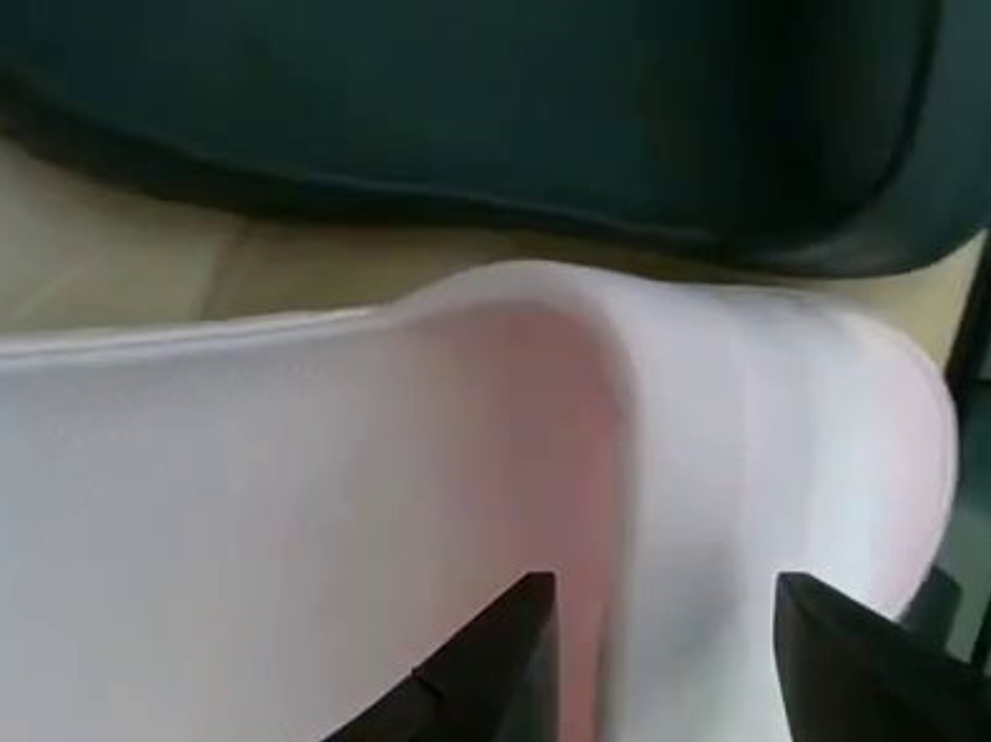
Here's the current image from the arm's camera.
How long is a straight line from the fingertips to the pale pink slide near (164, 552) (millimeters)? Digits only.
71
